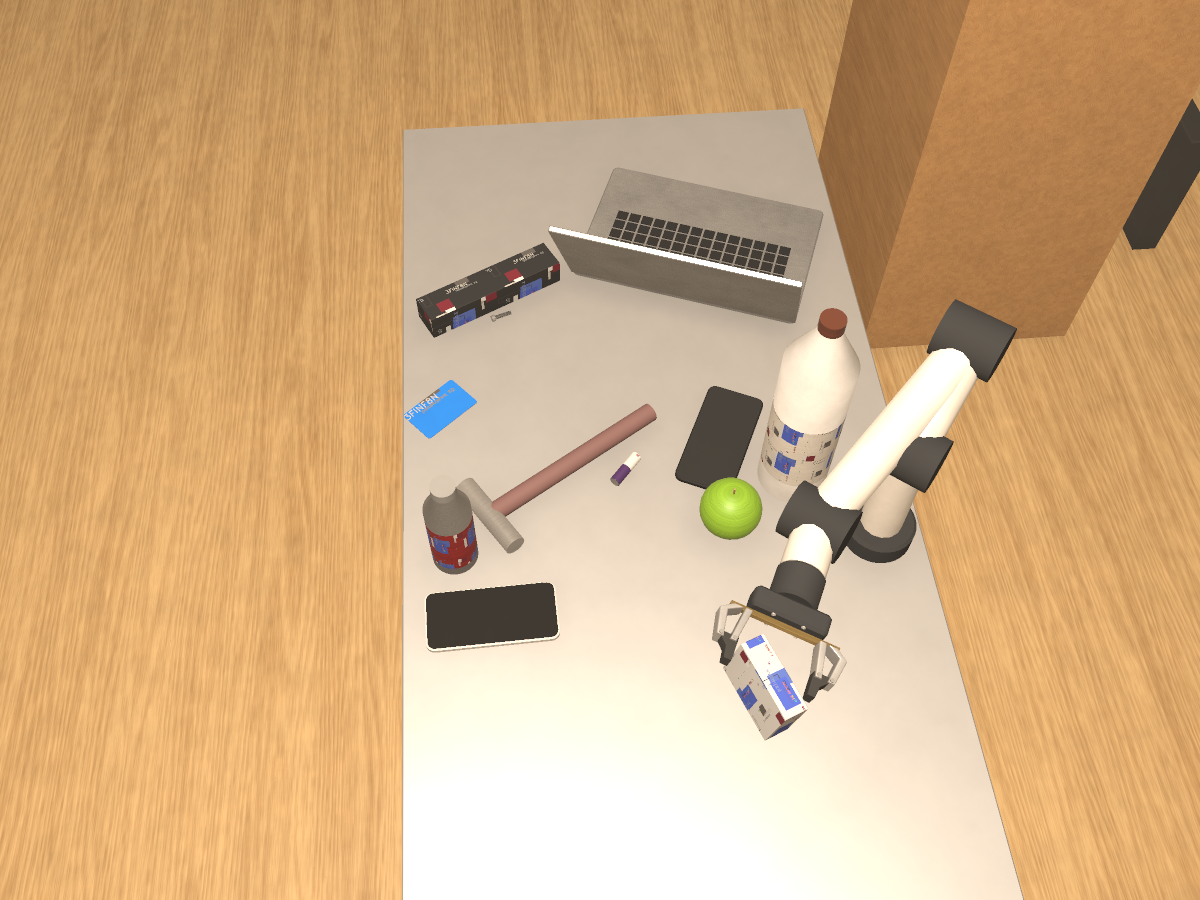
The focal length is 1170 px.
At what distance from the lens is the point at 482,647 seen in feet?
4.527

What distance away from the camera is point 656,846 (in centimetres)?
125.8

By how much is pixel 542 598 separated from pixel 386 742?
34.84 inches

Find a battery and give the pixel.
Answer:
[625, 468]

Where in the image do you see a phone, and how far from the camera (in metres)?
[491, 617], 1.395 metres

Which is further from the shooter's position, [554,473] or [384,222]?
[384,222]

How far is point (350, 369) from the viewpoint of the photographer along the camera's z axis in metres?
2.626

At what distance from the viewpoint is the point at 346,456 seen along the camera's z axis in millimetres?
2497

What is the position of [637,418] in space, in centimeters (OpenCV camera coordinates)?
(4.9, -4.1, 153.7)

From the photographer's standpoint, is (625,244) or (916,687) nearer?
(916,687)

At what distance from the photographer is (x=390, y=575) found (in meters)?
2.342

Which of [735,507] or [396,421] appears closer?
[735,507]

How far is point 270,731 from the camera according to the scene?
216.2cm

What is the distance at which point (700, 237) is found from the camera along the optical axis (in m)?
1.735

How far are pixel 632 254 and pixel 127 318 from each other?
1.643 m

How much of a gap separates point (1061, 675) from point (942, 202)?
0.939m

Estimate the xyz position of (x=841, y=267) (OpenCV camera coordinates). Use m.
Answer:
(0.354, -0.267, 1.721)

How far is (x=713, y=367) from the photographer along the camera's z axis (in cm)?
161.6

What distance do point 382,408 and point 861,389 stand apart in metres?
1.277
